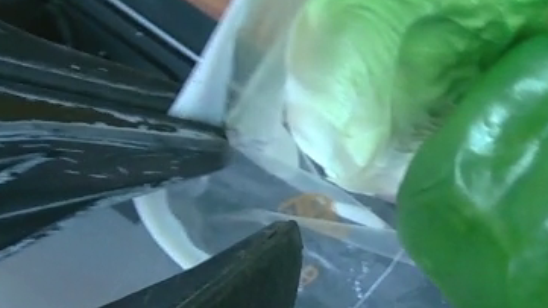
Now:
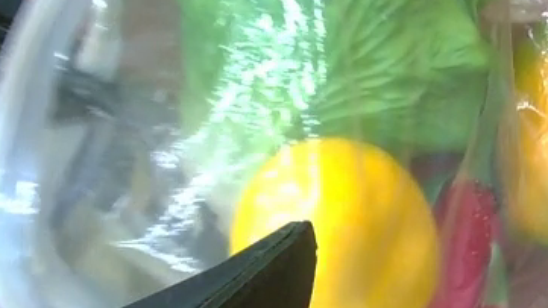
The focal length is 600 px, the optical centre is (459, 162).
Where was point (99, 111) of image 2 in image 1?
moved
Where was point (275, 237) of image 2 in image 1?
on the gripper
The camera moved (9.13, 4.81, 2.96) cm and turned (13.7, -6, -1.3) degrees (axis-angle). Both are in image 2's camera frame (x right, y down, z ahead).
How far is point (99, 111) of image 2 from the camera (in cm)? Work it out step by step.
Match in image 1: it moved, so can't triangulate
Depth by eye ≈ 19.7 cm
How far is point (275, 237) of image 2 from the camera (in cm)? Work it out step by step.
Match in image 1: it moves with the camera, so can't triangulate
Depth by eye ≈ 13.2 cm
